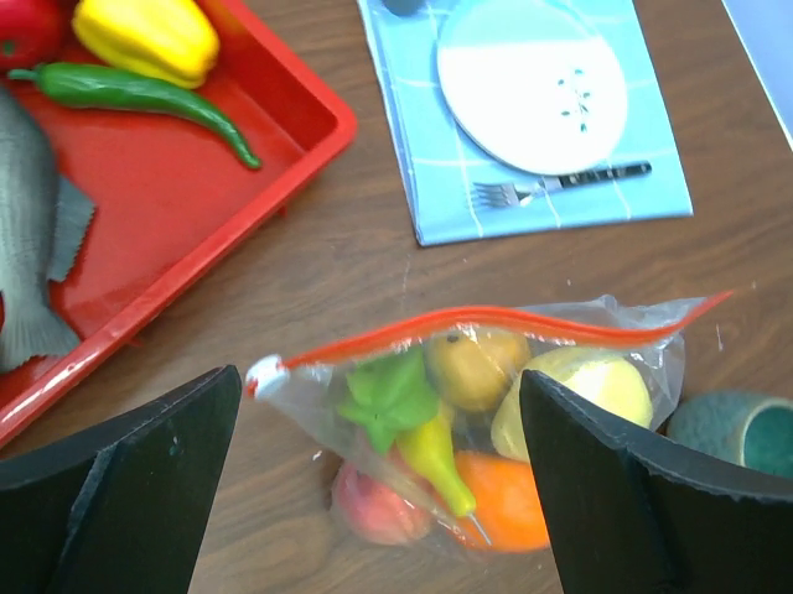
Operator: Sideways adjustment for the red tray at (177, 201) (cm)?
Robot: 16.8 cm left
Operator: How far forward along the tool axis does the food at (150, 37) sit relative to the gripper's fingertips (cm)?
Robot: 28.8 cm
Operator: Does the TCP fall short of the white plate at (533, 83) after 20 cm along its heading? Write 1 for yes and 0 for no.
Robot: 1
Operator: How far left or right of the fingertips is the blue checked cloth at (441, 161) (cm)?
Robot: 4.4 cm right
Operator: In the left-right direction, how far is the white plate from the fingers (cm)?
Robot: 14.0 cm right
